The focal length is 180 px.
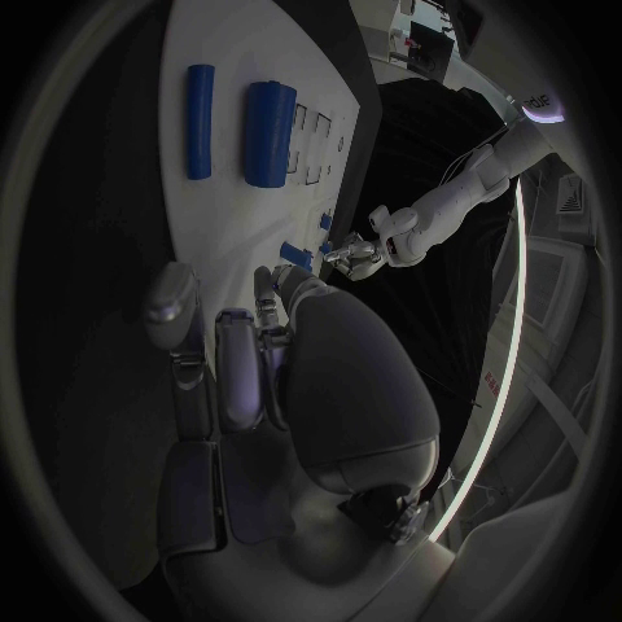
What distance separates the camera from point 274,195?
162 millimetres

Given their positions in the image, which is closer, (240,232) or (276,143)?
(276,143)

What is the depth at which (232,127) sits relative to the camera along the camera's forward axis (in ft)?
0.28

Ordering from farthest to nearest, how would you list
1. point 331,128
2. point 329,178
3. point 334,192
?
1. point 334,192
2. point 329,178
3. point 331,128

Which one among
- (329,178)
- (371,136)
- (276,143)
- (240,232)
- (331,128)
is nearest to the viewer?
(276,143)

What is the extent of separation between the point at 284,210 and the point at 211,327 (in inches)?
5.17

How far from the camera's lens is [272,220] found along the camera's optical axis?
0.18 m

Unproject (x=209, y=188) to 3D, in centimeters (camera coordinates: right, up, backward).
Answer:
(-6.3, 6.4, -9.3)

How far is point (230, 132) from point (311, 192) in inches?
6.72

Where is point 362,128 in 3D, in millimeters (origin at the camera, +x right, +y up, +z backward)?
(142, 370, -338)

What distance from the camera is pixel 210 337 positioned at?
14.7cm

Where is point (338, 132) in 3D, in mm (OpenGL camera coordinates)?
(52, 228, -221)

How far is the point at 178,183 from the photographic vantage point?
2.80 inches

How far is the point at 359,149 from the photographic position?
39.6 centimetres

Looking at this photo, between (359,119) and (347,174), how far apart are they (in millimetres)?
117

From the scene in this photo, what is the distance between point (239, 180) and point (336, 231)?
435 mm

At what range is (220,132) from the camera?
80 millimetres

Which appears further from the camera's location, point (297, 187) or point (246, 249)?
point (297, 187)

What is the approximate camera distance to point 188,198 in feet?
0.27

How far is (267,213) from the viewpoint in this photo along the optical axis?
166 millimetres

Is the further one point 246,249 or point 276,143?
point 246,249

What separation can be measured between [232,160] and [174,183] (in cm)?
4.6

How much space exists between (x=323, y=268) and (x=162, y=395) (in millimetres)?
510
